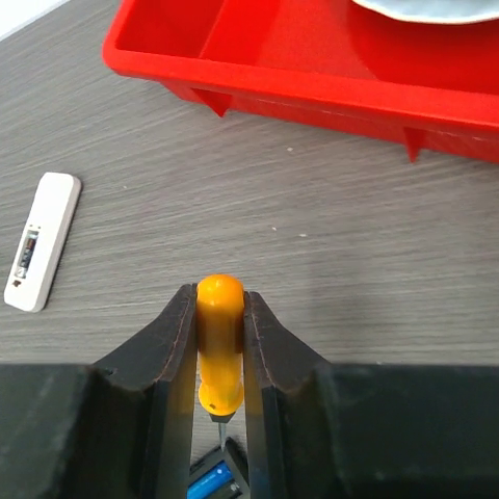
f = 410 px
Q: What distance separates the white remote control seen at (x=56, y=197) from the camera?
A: 37.7 cm.
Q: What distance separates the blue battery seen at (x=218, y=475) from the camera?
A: 25.2 cm.
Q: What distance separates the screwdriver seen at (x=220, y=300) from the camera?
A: 12.9 cm.
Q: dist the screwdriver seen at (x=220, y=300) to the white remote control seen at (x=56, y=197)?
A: 30.1 cm.
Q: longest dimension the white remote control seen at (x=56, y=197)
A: 13.0 cm.
